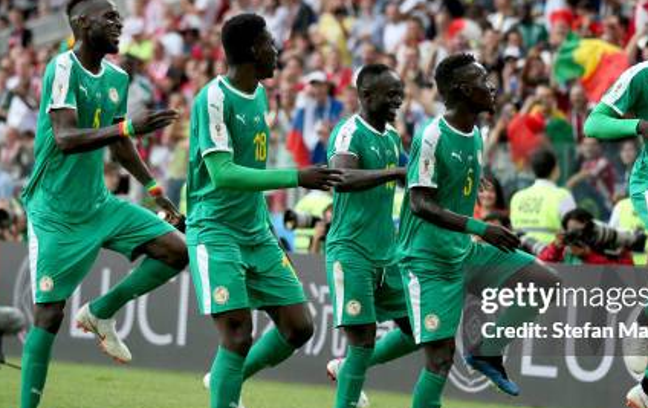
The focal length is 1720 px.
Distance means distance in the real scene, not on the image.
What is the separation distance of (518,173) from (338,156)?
20.8 ft

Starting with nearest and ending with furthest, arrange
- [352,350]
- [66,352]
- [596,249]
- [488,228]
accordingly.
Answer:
[488,228]
[352,350]
[596,249]
[66,352]

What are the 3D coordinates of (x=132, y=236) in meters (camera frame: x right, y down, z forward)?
(-1.20, 0.20, 10.82)

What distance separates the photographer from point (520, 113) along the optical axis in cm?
1806

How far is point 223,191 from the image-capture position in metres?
9.70

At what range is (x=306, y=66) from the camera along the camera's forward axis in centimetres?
2278

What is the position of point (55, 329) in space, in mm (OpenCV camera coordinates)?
(-1658, 775, 10664)

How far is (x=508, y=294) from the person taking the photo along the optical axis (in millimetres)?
10802

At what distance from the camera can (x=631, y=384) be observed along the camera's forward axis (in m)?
14.3

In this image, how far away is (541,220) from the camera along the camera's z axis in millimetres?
15834

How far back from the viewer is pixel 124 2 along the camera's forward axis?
29909 mm

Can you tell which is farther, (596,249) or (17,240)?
(17,240)

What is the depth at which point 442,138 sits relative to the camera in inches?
385

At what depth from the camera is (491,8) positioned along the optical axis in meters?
21.8

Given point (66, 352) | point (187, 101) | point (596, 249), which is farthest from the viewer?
point (187, 101)

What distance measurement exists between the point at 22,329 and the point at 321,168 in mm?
9782

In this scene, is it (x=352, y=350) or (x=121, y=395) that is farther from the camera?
(x=121, y=395)

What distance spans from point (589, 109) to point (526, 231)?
8.06 feet

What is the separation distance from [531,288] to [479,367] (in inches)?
28.9

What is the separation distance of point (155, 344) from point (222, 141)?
9308 millimetres

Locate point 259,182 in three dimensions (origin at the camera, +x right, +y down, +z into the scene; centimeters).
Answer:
(-35, -11, 920)

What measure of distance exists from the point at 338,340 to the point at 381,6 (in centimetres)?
790

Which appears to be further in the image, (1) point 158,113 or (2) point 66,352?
(2) point 66,352
